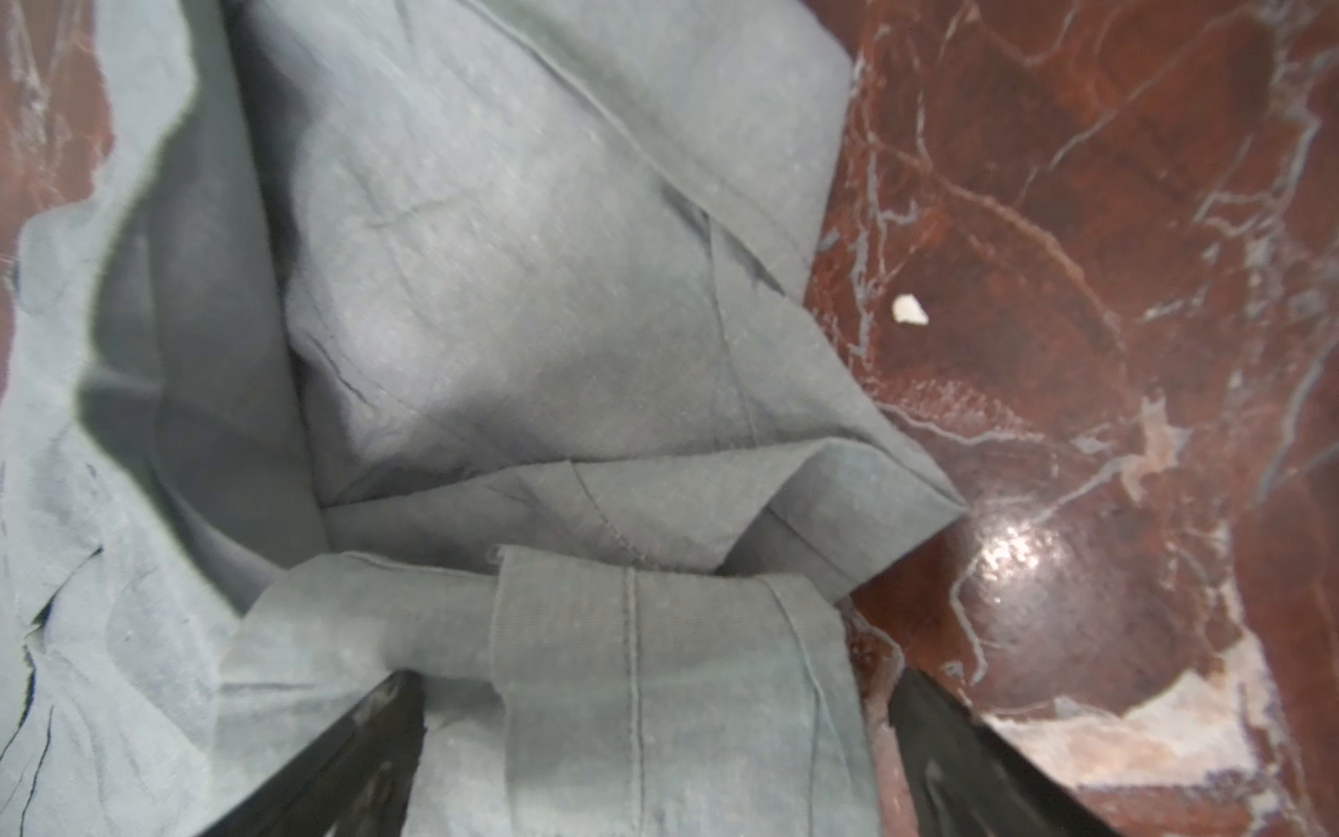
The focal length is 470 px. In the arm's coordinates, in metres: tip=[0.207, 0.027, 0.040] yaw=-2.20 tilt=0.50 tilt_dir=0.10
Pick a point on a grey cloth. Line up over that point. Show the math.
Grey cloth: pixel (551, 486)
Where the gripper would land: (646, 691)
Offset right in the picture ≈ -0.035 m
Offset up in the picture ≈ 0.031 m
Picture right, in the arm's axes = (cos(yaw), sin(yaw)) = (cos(-2.20), sin(-2.20)) = (-0.589, -0.808)
Picture up, in the arm's axes = (-sin(yaw), cos(yaw)) = (0.808, -0.589)
Move = offset right · picture right + offset up · picture up = -0.035 · (-0.589, -0.808) + 0.031 · (0.808, -0.589) = (0.046, 0.010) m
Goal = tip + move = (0.207, 0.027) + (0.046, 0.010) = (0.253, 0.037) m
Length of the move = √(0.046² + 0.010²) = 0.047 m
Lined up already (within 0.02 m)? 0.047 ≥ 0.02, so no
